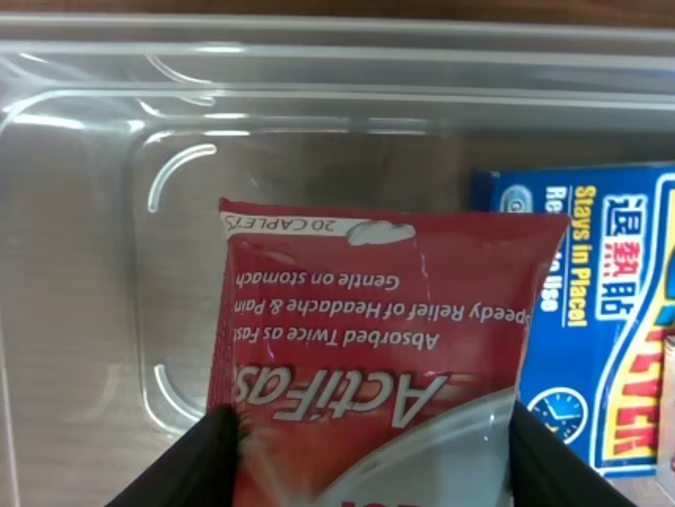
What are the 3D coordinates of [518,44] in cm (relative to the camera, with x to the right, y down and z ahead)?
(5.9, -6.8, 16.4)

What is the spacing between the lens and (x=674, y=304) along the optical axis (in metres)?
0.145

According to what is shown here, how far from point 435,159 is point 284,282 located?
100 mm

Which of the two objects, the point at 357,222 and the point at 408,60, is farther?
the point at 408,60

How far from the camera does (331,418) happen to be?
82 mm

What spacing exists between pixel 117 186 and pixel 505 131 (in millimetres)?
131

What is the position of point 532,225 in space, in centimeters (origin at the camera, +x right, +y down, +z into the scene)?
(3.3, -0.5, 8.4)

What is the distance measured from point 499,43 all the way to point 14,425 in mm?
216

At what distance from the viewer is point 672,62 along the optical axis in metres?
0.165

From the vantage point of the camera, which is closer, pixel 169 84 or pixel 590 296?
pixel 590 296

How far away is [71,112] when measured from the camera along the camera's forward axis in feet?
0.551

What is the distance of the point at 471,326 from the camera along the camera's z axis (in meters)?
0.082

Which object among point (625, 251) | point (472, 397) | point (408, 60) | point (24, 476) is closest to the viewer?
point (472, 397)

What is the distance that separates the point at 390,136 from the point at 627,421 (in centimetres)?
11.7

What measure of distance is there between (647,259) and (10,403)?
0.217 metres

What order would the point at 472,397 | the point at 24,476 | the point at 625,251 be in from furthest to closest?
the point at 24,476 > the point at 625,251 > the point at 472,397

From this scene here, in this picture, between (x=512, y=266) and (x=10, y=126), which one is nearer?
(x=512, y=266)

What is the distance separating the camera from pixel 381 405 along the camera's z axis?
0.267 ft

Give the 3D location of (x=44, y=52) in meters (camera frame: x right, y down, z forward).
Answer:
(-0.093, -0.064, 0.164)

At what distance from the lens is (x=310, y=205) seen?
0.172m

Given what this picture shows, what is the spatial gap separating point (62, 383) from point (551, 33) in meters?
0.207

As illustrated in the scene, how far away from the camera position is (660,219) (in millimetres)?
139

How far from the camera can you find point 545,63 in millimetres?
165
